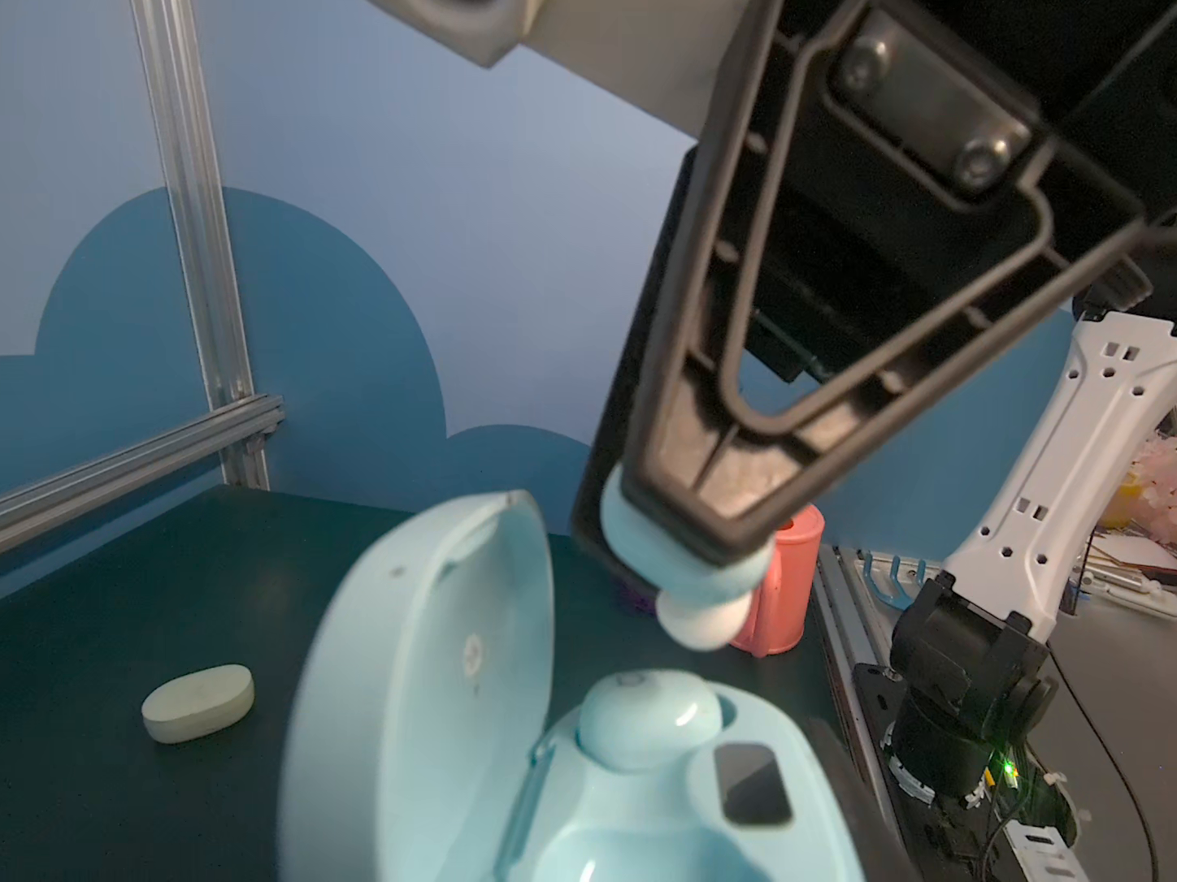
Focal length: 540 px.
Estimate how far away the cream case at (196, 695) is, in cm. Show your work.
Actual size: about 4.4 cm
Edges: (189, 673), (209, 734)
Size in pixels = sqrt((209 - 189)^2 + (734 - 673)^2) = 64 px
Depth = focal length * actual size / size in pixels = 540 * 4.4 / 64 = 37.1 cm
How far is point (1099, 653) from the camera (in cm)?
58.3
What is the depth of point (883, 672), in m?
0.507
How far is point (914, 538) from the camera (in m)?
0.707
